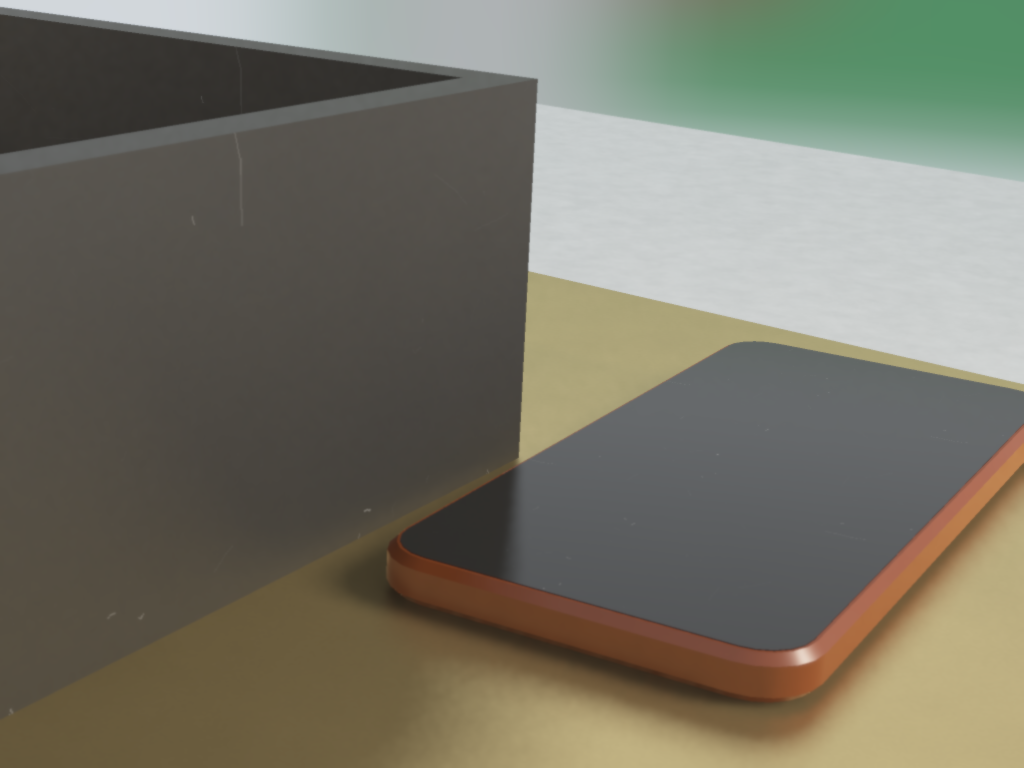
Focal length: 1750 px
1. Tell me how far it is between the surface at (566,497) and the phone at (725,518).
Approx. 28 mm
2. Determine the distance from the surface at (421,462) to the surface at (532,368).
Approx. 92 mm
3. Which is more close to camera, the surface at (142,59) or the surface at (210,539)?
The surface at (210,539)
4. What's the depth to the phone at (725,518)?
Approx. 299 mm
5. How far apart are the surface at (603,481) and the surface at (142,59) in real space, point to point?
Approx. 135 mm
